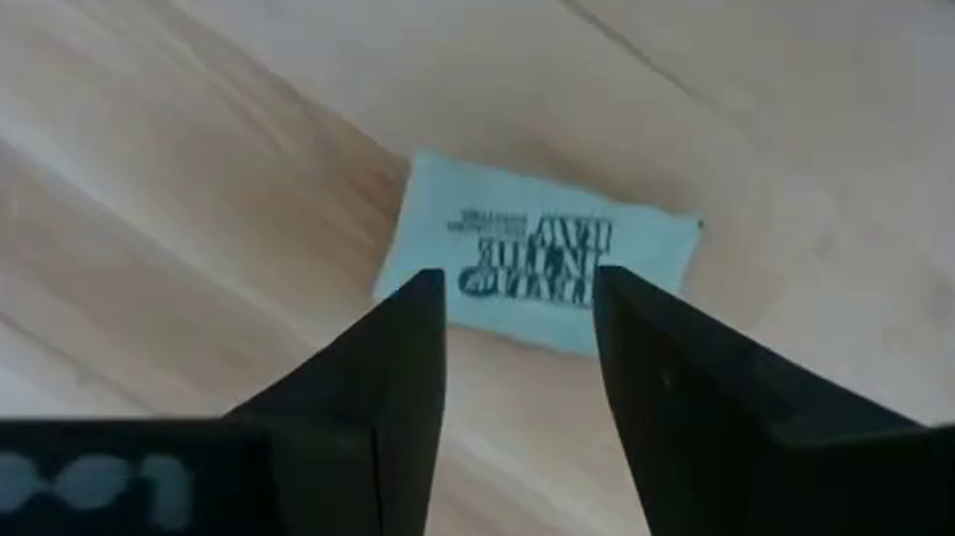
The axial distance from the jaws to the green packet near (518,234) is 24 millimetres.
